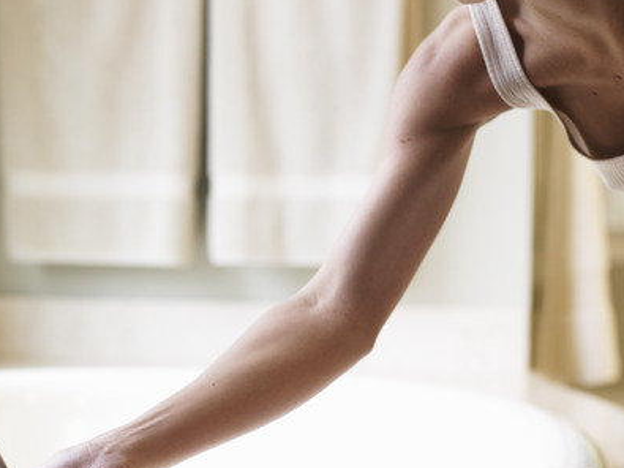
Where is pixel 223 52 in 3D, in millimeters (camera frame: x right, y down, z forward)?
(-174, -354, 2350)

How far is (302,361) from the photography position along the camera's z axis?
1.21 meters

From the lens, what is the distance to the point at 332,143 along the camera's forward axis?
7.73ft

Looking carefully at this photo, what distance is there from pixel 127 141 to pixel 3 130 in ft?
0.85

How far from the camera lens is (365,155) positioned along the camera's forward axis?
235cm

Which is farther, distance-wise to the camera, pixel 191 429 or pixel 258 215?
pixel 258 215

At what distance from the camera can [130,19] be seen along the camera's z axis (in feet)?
7.79

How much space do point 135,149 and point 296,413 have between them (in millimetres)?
692

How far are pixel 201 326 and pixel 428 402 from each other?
0.64m

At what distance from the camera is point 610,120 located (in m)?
1.17

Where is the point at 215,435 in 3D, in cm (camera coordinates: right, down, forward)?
(-9, 20, 117)

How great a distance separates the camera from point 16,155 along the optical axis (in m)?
2.41

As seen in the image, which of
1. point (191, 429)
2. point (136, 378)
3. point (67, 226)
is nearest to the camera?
point (191, 429)

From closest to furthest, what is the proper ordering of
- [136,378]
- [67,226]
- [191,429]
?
[191,429] → [136,378] → [67,226]

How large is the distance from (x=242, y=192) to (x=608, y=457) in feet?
3.06

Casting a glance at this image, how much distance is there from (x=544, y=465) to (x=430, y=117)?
0.47 metres

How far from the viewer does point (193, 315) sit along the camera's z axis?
7.96 feet

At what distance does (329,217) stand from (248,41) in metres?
0.38

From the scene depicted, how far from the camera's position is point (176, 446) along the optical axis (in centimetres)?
114

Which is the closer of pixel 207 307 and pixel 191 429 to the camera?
pixel 191 429

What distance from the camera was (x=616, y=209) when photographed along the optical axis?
3824 millimetres

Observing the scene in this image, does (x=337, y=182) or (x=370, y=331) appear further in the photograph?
(x=337, y=182)

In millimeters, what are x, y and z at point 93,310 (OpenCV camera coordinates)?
(-452, 159, 2456)
